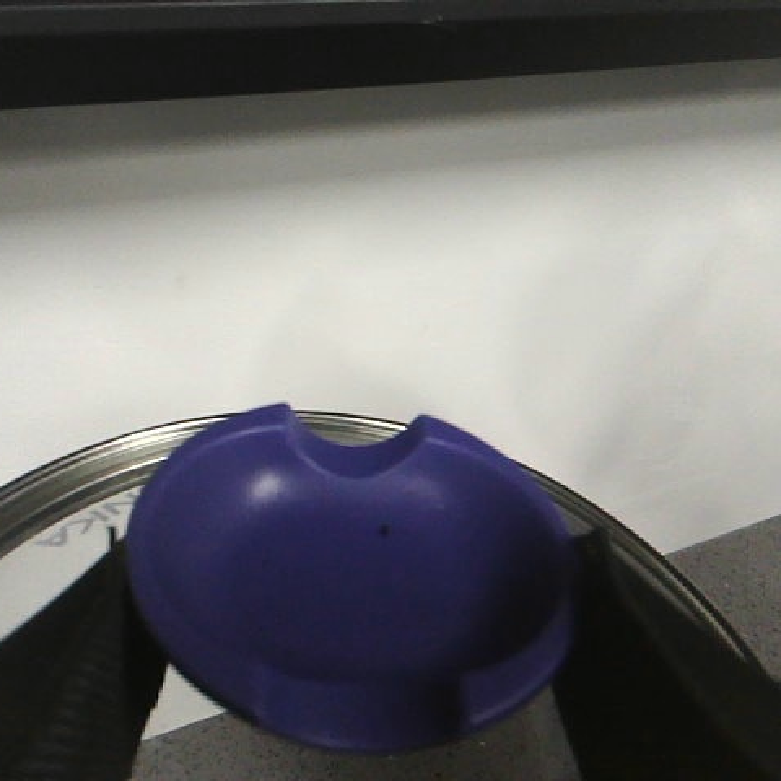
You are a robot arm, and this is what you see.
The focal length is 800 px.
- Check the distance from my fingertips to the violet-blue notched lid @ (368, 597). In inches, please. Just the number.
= 0.2
